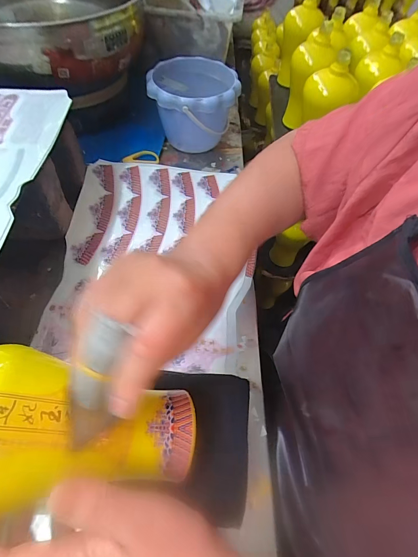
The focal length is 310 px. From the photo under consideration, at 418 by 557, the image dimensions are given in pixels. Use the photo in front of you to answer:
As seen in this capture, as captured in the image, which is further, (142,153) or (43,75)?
(142,153)

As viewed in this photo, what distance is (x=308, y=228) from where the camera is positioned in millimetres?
343

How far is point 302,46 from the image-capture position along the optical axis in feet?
2.130

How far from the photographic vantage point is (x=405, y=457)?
17.1cm

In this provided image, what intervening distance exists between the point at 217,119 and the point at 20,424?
50.1cm

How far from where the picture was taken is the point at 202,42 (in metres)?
0.717

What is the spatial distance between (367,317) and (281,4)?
92.50 inches

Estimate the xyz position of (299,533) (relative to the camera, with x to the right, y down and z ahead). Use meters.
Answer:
(0.080, 0.227, 0.274)

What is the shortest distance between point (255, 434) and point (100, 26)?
1.882ft

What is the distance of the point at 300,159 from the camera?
314 millimetres

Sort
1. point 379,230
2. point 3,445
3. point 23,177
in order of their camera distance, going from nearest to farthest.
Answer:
point 3,445 → point 379,230 → point 23,177

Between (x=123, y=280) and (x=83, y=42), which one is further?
(x=83, y=42)

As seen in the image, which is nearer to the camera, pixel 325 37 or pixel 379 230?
pixel 379 230

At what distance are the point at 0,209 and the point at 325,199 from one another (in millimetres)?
326

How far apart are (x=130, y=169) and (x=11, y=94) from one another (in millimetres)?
188

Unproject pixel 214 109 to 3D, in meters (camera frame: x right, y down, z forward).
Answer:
(0.009, -0.271, 0.493)

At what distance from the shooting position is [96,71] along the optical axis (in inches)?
18.58

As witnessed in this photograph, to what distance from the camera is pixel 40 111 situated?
0.398m

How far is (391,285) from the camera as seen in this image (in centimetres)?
18.9

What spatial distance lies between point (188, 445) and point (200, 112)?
46.7 cm

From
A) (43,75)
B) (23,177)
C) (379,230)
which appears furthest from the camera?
(43,75)

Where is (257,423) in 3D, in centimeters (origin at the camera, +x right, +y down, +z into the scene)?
(5.4, 15.9, 33.8)

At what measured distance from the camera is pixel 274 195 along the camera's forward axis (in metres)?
0.300
